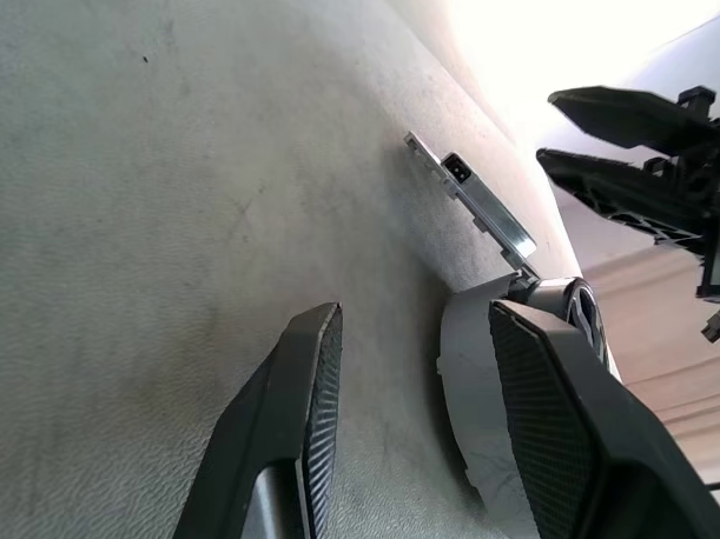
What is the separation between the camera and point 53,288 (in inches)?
2.92

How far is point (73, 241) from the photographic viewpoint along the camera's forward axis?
7.9cm

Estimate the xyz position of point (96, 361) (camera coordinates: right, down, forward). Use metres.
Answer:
(-0.043, 0.015, 0.075)

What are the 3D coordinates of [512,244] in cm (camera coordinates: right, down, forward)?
(6.1, -1.0, 18.6)

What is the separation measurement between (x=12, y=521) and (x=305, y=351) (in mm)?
47

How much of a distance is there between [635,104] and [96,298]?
21.1 cm

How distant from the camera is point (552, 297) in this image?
0.166 meters

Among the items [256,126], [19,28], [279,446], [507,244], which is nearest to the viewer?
[279,446]

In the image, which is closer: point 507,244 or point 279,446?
point 279,446

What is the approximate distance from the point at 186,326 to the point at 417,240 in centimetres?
11.4

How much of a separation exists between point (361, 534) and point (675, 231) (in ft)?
0.572

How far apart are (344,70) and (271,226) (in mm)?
101

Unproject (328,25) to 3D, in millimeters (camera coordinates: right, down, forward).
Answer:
(-13, -102, 193)

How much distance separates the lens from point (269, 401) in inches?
2.86

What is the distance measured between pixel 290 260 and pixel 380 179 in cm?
7.1

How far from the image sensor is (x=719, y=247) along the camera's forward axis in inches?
6.84

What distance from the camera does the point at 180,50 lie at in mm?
117

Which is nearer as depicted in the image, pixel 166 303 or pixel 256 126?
pixel 166 303

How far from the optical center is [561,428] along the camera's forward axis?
2.61 inches

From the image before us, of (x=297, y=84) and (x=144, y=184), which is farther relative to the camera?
(x=297, y=84)

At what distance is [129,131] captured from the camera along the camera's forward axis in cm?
9.6

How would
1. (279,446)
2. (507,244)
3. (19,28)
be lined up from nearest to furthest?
(279,446) → (19,28) → (507,244)

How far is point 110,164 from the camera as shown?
0.089 metres
